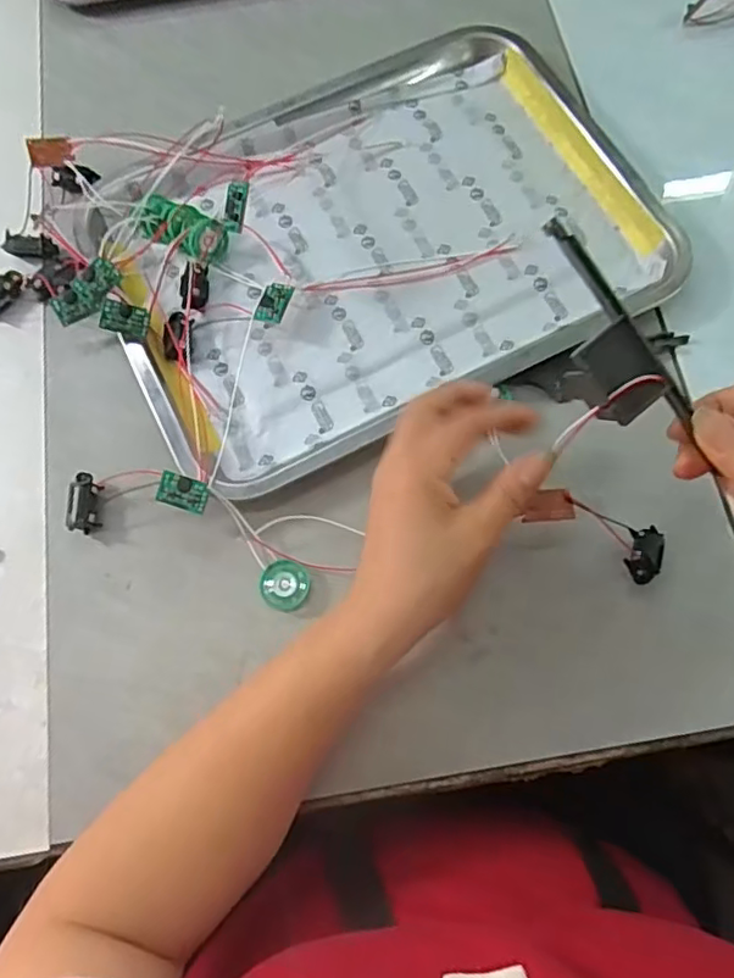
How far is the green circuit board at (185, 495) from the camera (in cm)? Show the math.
Edge pixels: (158, 484), (207, 501)
Actual size ~ 3.0 cm
Size in pixels = sqrt((207 - 158)**2 + (501 - 484)**2) = 52 px
Focal length ~ 690 px
Distance from the camera = focal length * actual size / size in pixels = 690 * 3.0 / 52 = 39.8 cm
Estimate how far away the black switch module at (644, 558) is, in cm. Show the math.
Edge pixels: (652, 525), (639, 585)
Actual size ~ 3.4 cm
Size in pixels = sqrt((652 - 639)**2 + (585 - 525)**2) = 61 px
Distance from the camera = focal length * actual size / size in pixels = 690 * 3.4 / 61 = 38.5 cm
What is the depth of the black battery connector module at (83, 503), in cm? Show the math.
Edge pixels: (84, 471), (84, 534)
Actual size ~ 3.8 cm
Size in pixels = 534 - 471 = 63 px
Distance from the camera = focal length * actual size / size in pixels = 690 * 3.8 / 63 = 41.6 cm
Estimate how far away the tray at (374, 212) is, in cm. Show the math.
Edge pixels: (131, 367), (606, 139)
Actual size ~ 35.1 cm
Size in pixels = sqrt((606 - 131)**2 + (367 - 139)**2) = 527 px
Distance from the camera = focal length * actual size / size in pixels = 690 * 35.1 / 527 = 46.0 cm
